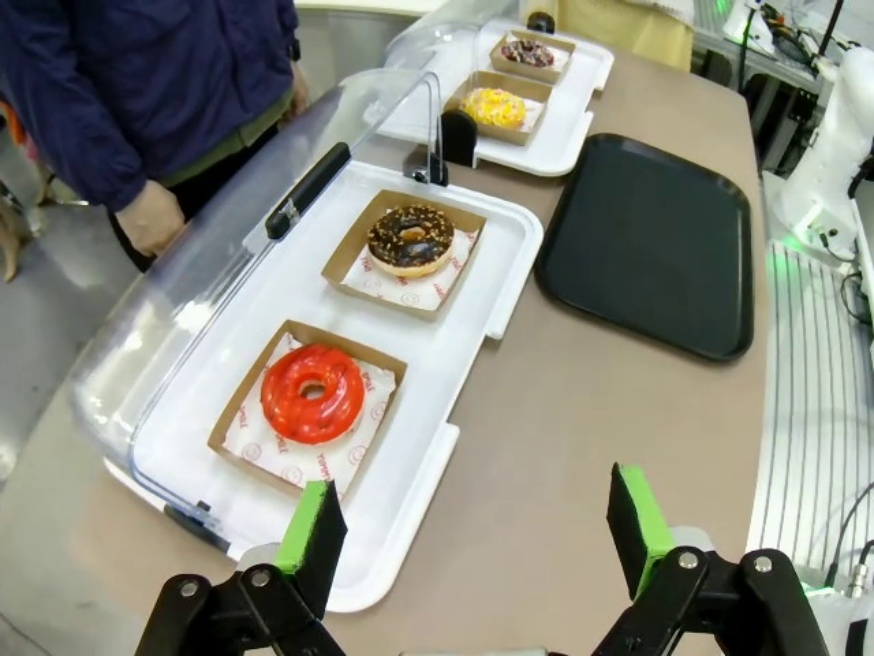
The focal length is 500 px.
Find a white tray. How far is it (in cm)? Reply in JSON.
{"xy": [389, 495], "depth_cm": 39.7}
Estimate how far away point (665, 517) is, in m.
0.39
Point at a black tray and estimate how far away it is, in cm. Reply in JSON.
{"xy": [645, 252], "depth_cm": 55.6}
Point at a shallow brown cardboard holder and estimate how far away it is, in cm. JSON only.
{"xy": [305, 334], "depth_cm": 46.0}
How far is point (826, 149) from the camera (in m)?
0.63
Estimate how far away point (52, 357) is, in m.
1.49
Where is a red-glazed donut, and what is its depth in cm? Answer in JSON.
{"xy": [305, 420], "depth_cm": 39.9}
